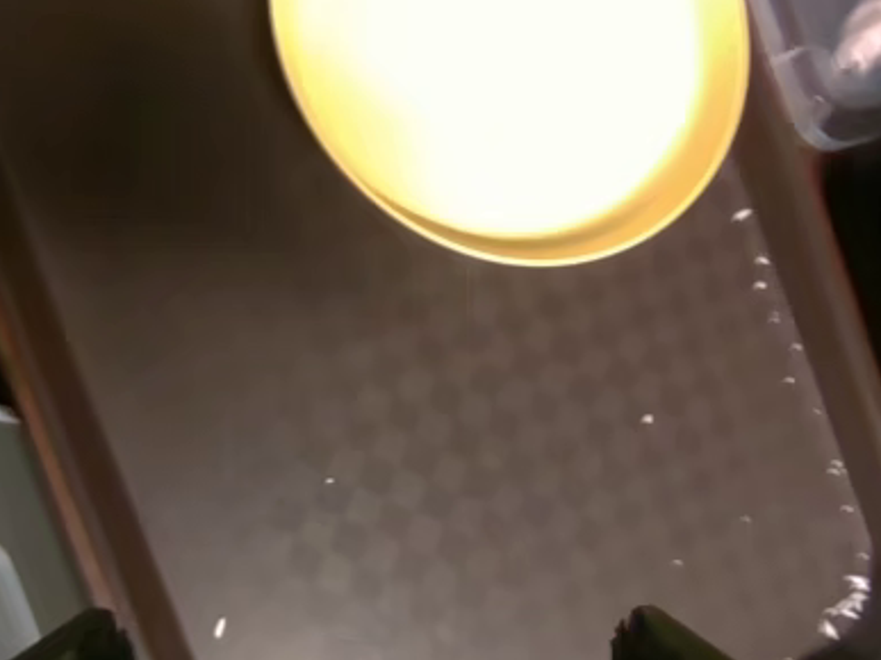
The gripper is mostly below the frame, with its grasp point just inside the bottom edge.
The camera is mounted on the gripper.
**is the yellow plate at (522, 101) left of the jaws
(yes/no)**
No

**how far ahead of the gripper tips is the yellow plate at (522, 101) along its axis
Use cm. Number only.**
23.4

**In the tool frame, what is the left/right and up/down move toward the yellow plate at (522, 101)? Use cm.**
right by 6.2, up by 4.6

